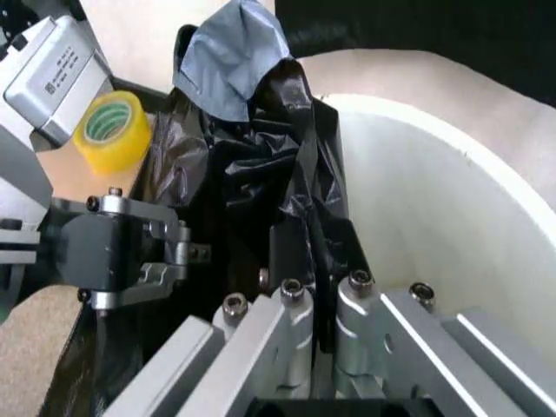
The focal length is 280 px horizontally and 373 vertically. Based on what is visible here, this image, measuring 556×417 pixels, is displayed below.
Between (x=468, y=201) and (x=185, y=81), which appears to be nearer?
(x=185, y=81)

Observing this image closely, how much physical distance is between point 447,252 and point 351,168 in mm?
98

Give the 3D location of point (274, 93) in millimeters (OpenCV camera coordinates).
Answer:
(0, -50, 158)

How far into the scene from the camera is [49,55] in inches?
4.73

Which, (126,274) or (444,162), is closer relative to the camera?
(126,274)

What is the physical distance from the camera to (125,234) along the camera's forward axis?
0.396 feet

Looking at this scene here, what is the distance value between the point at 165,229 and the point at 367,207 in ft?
0.63

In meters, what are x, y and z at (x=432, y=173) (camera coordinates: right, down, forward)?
(0.126, -0.022, 0.222)

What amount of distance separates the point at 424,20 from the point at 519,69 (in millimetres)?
97

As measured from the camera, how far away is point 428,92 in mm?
359

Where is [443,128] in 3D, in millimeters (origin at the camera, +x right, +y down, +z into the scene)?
(126, -46, 207)

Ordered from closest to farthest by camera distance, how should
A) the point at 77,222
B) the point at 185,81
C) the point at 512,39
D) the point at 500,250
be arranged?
the point at 77,222, the point at 185,81, the point at 500,250, the point at 512,39

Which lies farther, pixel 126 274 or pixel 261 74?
pixel 261 74

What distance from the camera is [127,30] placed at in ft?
1.77

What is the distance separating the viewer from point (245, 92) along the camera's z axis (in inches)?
6.31

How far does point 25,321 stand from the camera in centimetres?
44.0

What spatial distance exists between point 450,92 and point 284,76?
29.1 cm

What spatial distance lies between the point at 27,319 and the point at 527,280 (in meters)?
0.62

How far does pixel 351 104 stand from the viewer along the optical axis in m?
0.23

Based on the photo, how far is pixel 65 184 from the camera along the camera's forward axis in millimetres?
493

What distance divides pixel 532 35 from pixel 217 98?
293mm

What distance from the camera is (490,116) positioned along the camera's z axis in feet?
1.12

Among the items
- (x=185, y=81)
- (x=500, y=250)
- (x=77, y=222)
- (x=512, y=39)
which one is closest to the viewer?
(x=77, y=222)
